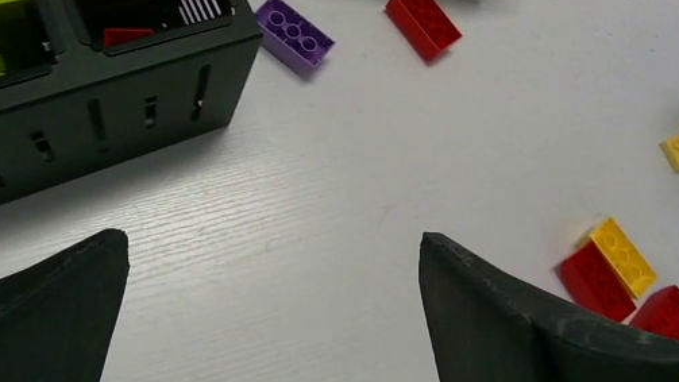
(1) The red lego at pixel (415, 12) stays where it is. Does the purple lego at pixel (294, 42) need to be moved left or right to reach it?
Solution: Right.
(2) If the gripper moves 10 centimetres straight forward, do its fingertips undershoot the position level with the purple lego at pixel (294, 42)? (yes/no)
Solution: Yes.
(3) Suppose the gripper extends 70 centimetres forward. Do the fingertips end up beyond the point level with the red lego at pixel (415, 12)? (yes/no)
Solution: Yes.
